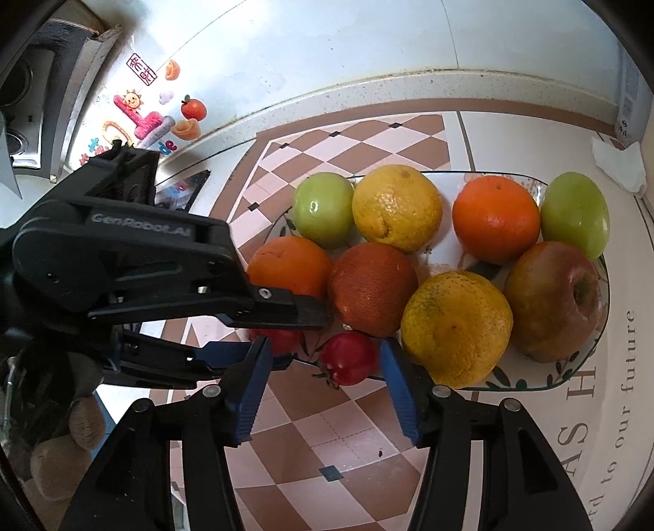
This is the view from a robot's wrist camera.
[INFO] pixel 300,119 depth value (mm): 348
[INFO] measured distance pixel 211,126 to pixel 300,119 (mm): 193
[INFO] dist the loose tomato at pixel 348,364 to pixel 261,458 (mm): 129
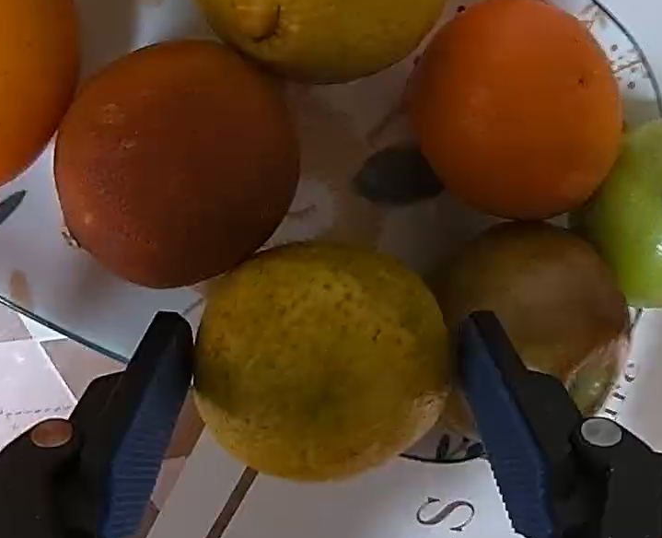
[INFO] the yellow-green citrus at pixel 323,359 depth value (mm): 102
[INFO] measured distance the brownish apple at pixel 540,299 to the yellow-green citrus at pixel 323,359 (mm): 61
[INFO] dist pixel 424,261 to pixel 221,491 (mm): 106
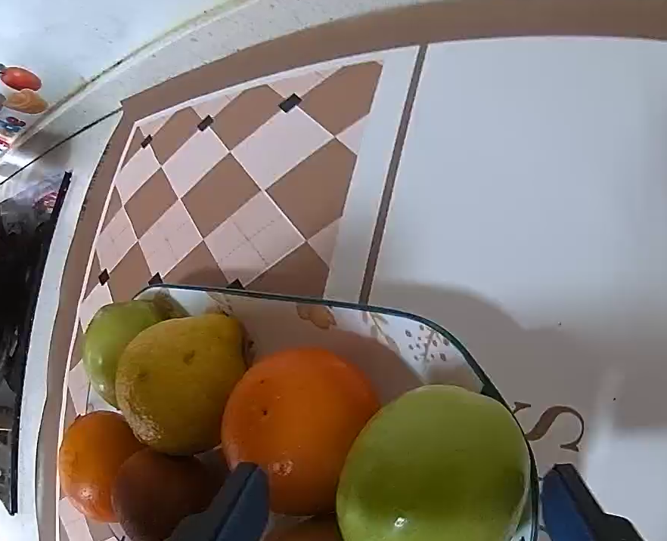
[INFO] the table at pixel 634,259 depth value (mm): 148
[INFO] measured distance the table at pixel 634,259 to pixel 161,527 (mm): 227
[INFO] dist pixel 173,273 to pixel 181,76 (mm): 187
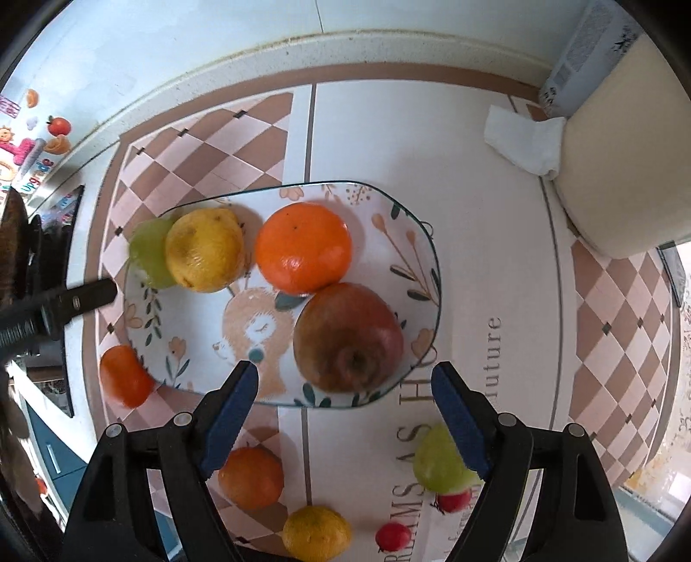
[INFO] the patterned plate at pixel 194,346 depth value (mm): 203
[INFO] measured distance the green apple at pixel 147,255 to the patterned plate at pixel 194,346 (mm): 87
[INFO] dist the red apple at pixel 348,337 to the tissue at pixel 525,145 (mm): 246
